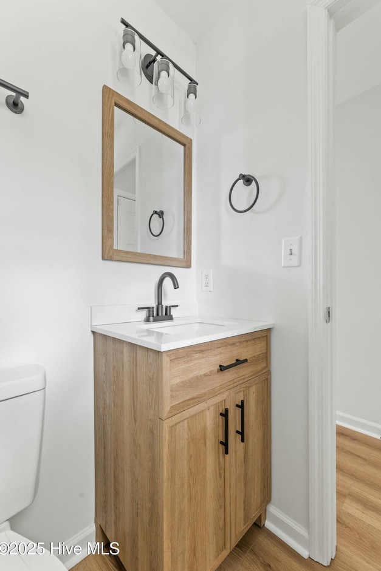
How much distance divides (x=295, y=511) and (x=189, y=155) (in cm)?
187

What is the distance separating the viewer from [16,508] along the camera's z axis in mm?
822

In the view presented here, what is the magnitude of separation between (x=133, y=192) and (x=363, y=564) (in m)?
1.85

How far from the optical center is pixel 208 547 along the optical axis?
0.92 meters

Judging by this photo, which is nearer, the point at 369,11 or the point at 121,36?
the point at 121,36

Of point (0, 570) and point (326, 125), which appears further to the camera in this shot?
point (326, 125)

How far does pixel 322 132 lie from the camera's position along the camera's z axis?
108cm

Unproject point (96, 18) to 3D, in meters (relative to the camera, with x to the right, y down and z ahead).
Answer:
(-0.42, -1.19, 1.18)

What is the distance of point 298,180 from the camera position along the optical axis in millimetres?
1169

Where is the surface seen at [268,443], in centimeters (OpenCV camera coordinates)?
(35, 72, 123)

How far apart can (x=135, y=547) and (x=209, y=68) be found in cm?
229

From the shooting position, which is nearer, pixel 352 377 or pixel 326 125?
pixel 326 125

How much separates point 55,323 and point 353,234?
2.18 metres

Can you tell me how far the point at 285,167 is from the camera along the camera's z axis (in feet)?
3.99

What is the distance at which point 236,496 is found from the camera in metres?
1.04

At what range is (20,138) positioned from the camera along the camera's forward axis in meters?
0.97

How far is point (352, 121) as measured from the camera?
6.92ft

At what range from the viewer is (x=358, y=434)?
79.5 inches

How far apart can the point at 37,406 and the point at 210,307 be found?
97 cm

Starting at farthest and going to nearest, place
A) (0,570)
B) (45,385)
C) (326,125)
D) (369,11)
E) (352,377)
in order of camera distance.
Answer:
(352,377), (369,11), (326,125), (45,385), (0,570)

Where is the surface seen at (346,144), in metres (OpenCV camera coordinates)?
(1.25, -1.14, 2.16)

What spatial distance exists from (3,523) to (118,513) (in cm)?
38

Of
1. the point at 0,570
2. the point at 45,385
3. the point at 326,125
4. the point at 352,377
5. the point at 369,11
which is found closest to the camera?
the point at 0,570
